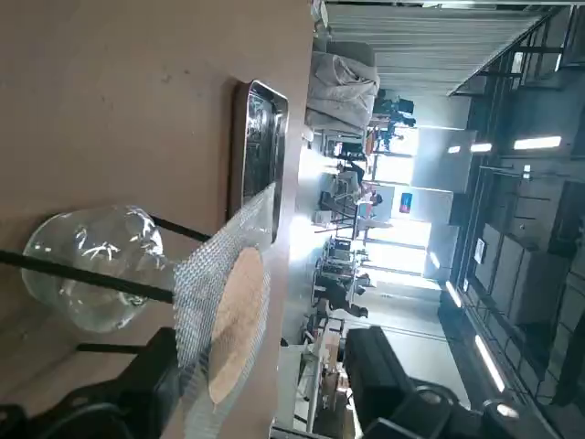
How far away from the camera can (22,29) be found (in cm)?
18.4

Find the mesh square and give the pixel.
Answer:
(218, 316)

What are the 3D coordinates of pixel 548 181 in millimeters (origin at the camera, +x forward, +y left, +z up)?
(4450, -3221, 529)

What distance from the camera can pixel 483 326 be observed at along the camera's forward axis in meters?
5.40

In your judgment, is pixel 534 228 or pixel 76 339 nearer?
pixel 76 339

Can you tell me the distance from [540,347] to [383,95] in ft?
14.40

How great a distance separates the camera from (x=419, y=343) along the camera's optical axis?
5.91m

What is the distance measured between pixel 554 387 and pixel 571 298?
1.00 m

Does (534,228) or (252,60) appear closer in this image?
(252,60)

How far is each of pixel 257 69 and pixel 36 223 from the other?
0.40 meters

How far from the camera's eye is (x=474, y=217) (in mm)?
5903

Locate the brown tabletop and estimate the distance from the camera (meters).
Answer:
[118, 101], 0.257 meters

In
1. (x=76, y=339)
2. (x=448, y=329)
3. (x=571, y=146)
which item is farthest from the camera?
(x=448, y=329)

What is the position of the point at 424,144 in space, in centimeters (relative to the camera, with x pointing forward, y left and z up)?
(590.5, -216.4, 131.0)

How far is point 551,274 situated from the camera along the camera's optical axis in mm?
4264

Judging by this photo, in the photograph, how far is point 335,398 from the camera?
2.75 m

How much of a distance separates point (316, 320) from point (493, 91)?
4880 mm

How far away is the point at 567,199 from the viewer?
4070mm

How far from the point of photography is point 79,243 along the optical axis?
19.1 cm
